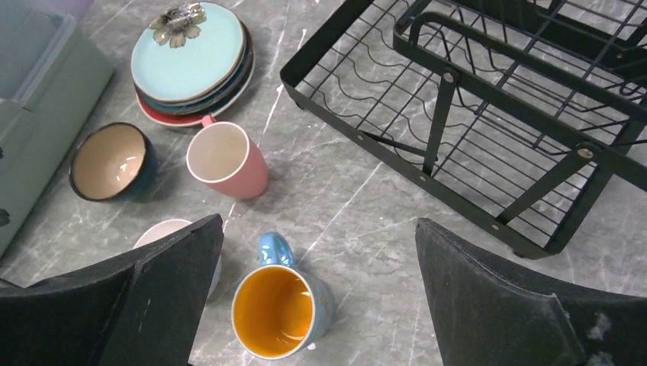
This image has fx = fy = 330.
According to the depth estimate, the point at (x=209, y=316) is 438 mm from the camera.
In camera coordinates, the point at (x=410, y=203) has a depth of 443 mm.
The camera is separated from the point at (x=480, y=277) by 83 mm.
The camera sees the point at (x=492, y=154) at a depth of 442 mm.
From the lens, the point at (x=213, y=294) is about 447 mm away.
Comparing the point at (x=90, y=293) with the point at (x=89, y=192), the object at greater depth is the point at (x=89, y=192).
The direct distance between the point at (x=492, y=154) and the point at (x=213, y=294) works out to 421 mm.
